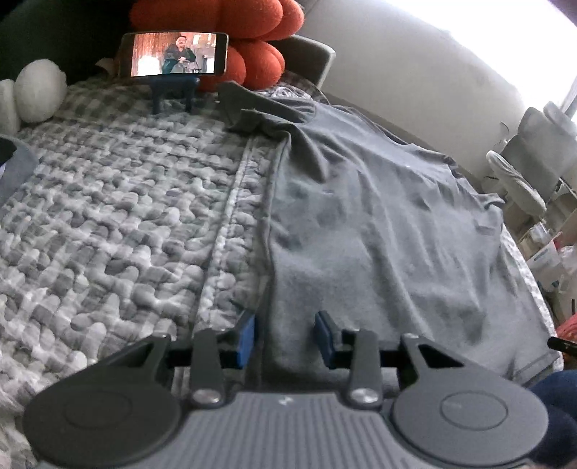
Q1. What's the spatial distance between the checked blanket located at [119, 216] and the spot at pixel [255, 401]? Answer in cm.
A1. 21.7cm

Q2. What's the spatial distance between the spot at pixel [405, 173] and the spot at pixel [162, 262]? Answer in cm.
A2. 36.3cm

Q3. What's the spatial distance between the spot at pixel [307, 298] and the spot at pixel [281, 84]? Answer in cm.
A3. 60.1cm

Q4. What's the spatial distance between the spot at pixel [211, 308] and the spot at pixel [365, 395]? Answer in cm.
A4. 12.7cm

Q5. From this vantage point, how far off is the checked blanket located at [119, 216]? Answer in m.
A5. 0.209m

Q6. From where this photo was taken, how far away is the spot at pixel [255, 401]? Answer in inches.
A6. 2.5in

